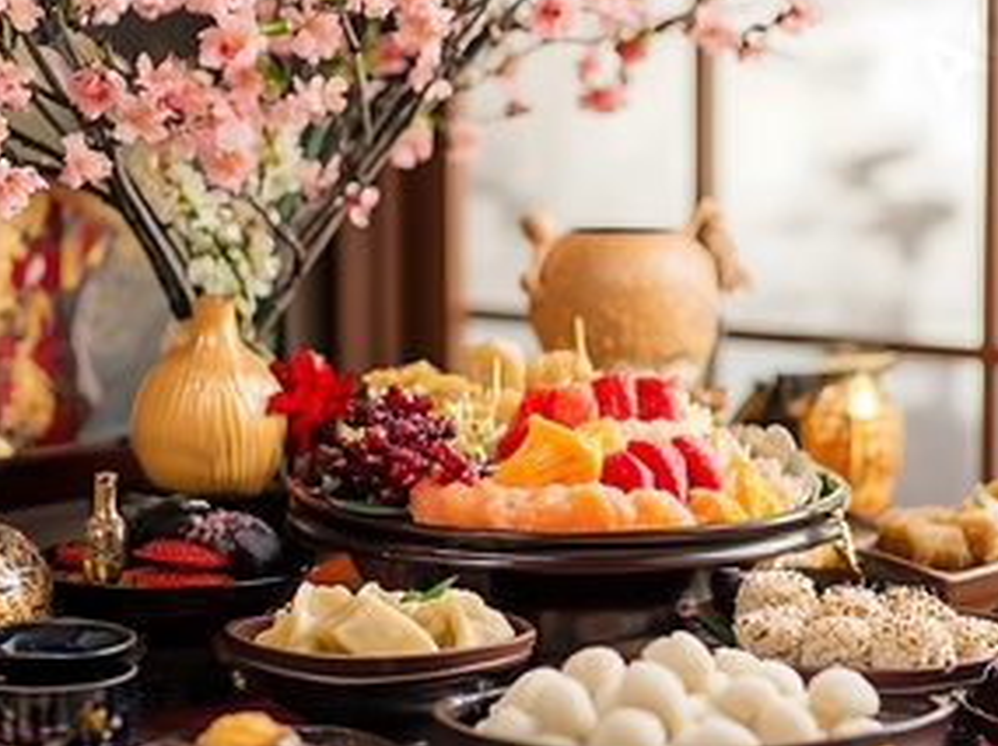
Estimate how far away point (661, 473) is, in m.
2.459
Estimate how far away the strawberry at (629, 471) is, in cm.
243.9
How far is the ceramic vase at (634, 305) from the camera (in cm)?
309.8
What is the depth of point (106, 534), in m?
2.475
